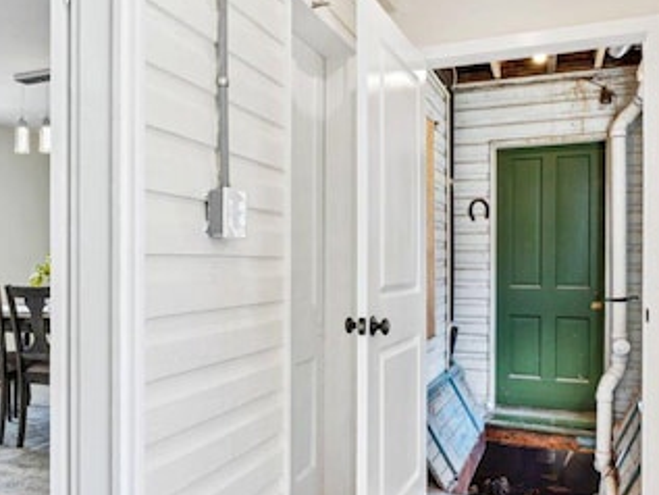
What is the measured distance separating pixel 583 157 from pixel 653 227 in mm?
2495

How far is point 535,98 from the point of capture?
521cm

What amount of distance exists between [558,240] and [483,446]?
164 centimetres

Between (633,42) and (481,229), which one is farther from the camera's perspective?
(481,229)

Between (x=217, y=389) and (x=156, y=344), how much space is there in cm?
31

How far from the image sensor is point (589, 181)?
5.18m

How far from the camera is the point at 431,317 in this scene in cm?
453

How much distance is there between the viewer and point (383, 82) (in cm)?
240

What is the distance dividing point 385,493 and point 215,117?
1.48 meters

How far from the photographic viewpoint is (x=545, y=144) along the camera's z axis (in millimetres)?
5225

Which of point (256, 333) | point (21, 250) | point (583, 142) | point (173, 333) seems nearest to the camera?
point (173, 333)

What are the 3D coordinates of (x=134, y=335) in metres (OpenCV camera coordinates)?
(-0.41, 0.19, 1.36)

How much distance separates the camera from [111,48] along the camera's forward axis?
1371 millimetres

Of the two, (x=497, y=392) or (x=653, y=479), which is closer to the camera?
(x=653, y=479)

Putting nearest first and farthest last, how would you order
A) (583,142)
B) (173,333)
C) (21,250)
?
1. (173,333)
2. (583,142)
3. (21,250)

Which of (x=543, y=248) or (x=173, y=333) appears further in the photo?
(x=543, y=248)

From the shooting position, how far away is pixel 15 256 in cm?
613

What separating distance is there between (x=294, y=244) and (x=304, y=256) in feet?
0.37

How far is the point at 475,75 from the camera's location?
5.26 metres

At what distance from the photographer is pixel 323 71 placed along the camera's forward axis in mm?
2981

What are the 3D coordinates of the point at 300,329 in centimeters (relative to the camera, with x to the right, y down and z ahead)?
(-13, 34, 277)

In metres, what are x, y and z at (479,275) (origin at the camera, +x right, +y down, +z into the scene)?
(1.14, 0.22, 5.37)

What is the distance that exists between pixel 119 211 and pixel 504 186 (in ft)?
14.5
